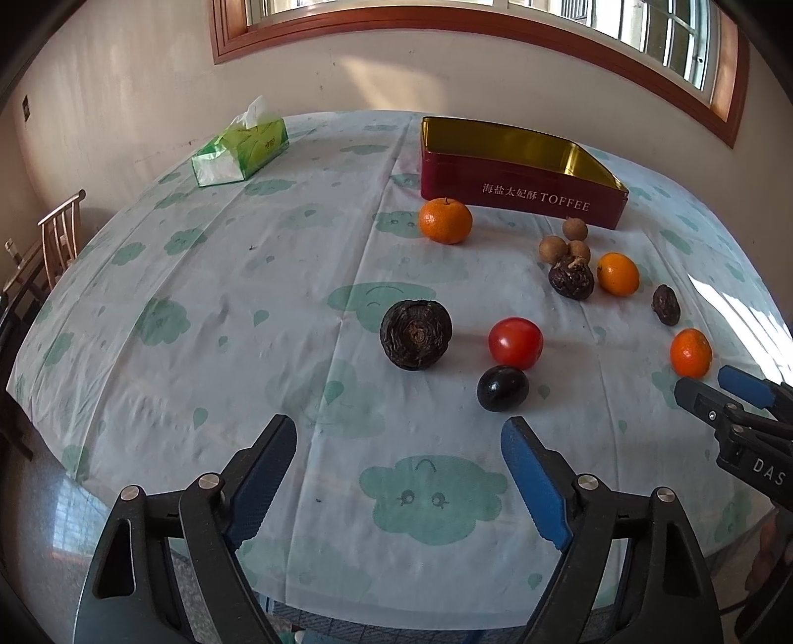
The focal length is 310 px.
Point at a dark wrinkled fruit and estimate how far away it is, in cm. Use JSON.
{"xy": [417, 327], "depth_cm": 15.6}
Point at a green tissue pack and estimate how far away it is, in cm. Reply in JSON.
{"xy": [254, 137], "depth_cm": 32.0}
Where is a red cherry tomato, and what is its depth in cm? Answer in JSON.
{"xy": [516, 338], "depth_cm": 15.0}
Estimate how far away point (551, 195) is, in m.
0.247
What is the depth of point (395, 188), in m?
0.296
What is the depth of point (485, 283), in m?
0.210
